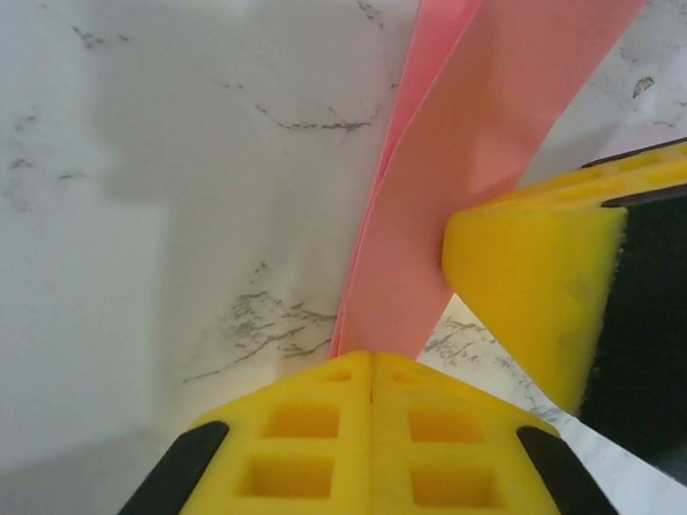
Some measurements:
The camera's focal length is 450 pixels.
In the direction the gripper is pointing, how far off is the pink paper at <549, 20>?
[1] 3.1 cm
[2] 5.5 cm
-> [2]
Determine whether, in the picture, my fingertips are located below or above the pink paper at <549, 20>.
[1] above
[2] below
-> [2]
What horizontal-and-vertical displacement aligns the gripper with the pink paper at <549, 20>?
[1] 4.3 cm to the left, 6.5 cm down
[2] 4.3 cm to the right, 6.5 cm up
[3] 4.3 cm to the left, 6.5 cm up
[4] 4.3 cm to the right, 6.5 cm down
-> [2]
